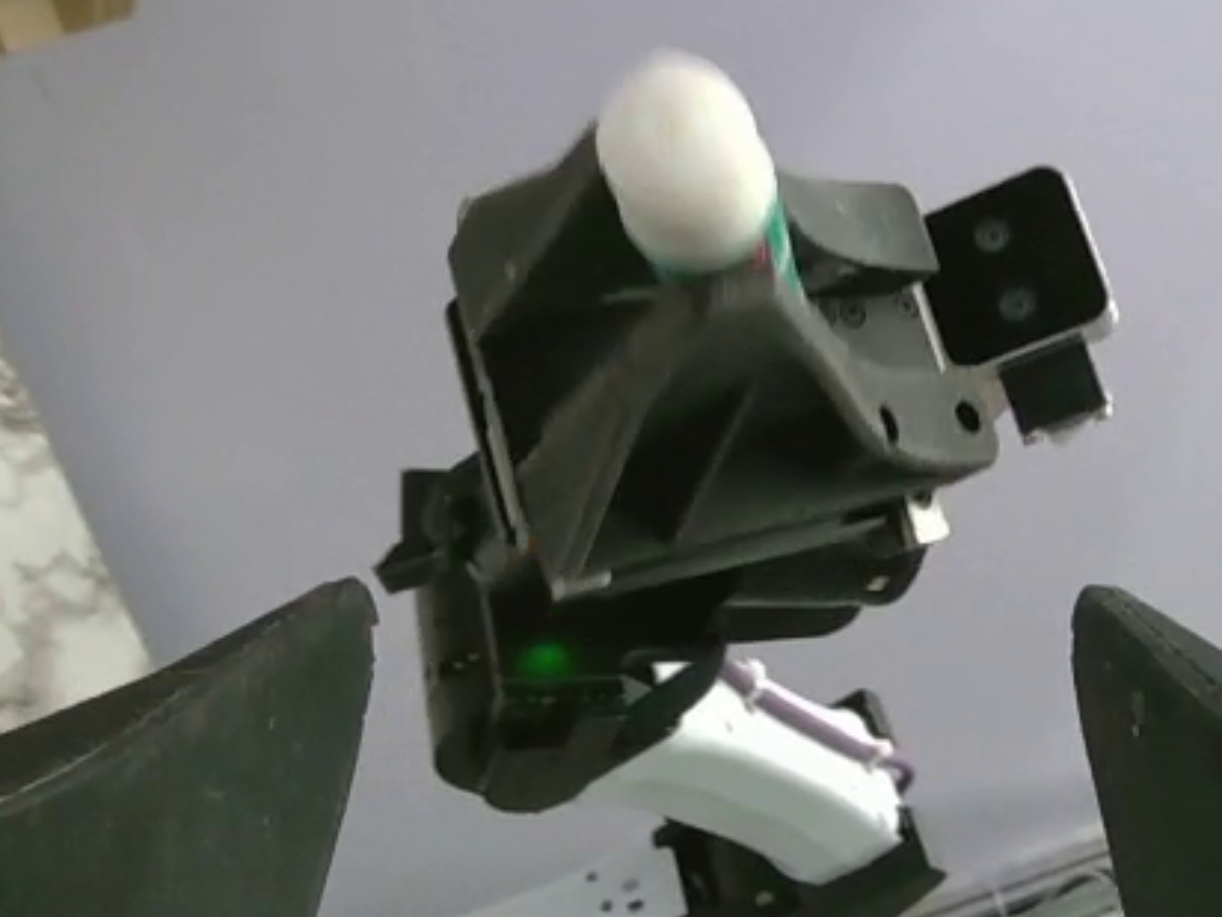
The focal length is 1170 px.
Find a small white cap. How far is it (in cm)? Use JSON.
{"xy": [683, 152], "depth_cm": 15.6}
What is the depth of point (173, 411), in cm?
79.9
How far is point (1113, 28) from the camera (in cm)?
79.5
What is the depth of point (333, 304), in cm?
79.5
